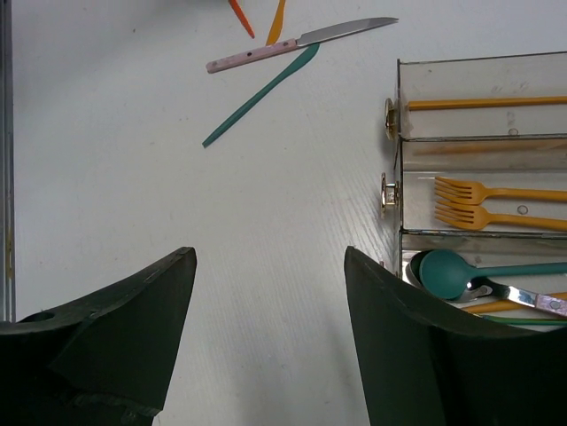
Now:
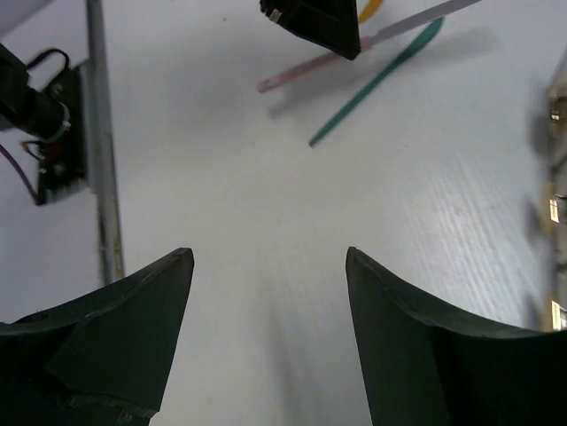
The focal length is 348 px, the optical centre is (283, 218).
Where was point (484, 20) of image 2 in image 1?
[348, 48]
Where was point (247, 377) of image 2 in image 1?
hidden
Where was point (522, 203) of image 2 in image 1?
[372, 195]
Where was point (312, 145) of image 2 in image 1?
[206, 146]
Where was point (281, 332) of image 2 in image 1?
hidden
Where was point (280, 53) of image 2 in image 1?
[182, 65]
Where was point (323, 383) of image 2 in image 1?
[206, 361]
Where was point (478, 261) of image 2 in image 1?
[338, 244]
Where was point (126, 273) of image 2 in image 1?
[19, 272]
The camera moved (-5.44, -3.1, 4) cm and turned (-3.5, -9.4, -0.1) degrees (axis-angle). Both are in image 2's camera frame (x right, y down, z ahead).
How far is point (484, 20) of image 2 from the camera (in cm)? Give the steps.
Match in image 1: (348, 48)
Lens distortion: small
Corrected for the turn = (348, 48) rotated by (3.5, 9.4, 0.1) degrees = (413, 12)
Parallax in x = 413 − 484 = -71 px
Pixels from centre = 413 − 283 = 130 px
Depth = (focal length × move right − pixels from centre × move ahead) ÷ parallax = (348 × (-5.44) − 130 × 4) ÷ (-71) = (-1893.12 − 520) ÷ (-71) = -2413.12 ÷ (-71) = 34.0 cm
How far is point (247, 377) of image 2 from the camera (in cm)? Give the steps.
Match in image 1: hidden, so can't triangulate
Estimated depth ≈ 33.6 cm
